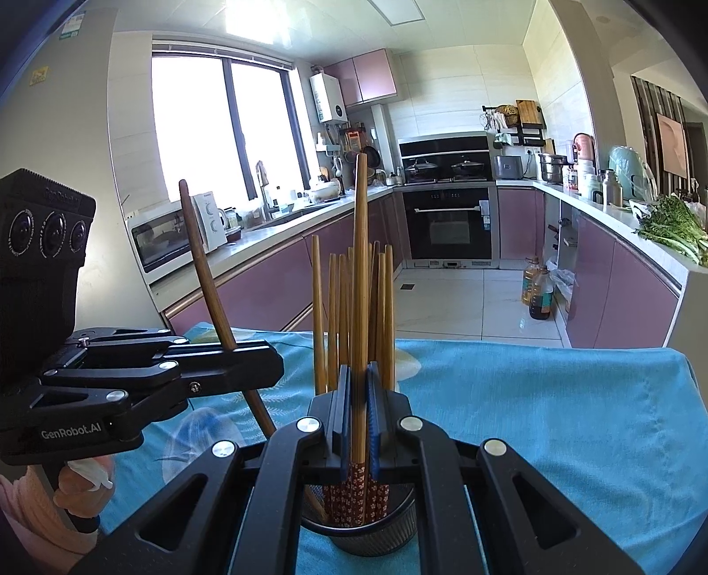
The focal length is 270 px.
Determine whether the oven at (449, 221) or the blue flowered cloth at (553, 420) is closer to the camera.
blue flowered cloth

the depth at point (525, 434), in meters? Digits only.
0.20

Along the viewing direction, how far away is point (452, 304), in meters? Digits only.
1.84

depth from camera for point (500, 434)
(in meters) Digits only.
0.21

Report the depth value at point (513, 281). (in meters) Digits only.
1.93

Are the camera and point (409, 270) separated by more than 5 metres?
no

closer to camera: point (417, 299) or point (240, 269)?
point (240, 269)

